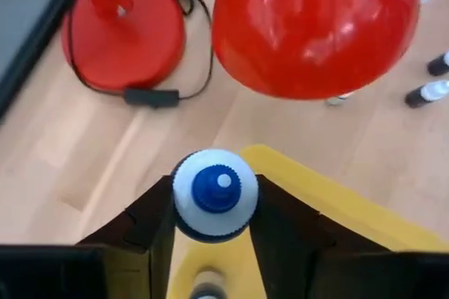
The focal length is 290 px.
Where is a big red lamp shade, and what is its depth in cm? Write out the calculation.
Location: (312, 30)
Edge pixels: (213, 36), (411, 36)
Span in the image = 411 - 213 = 198 px
True span ≈ 11.0 cm
Depth = focal length * true span / span in the image = 290 * 11.0 / 198 = 16.1 cm
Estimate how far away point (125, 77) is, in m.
0.32
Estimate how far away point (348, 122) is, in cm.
31.7
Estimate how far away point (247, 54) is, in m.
0.17
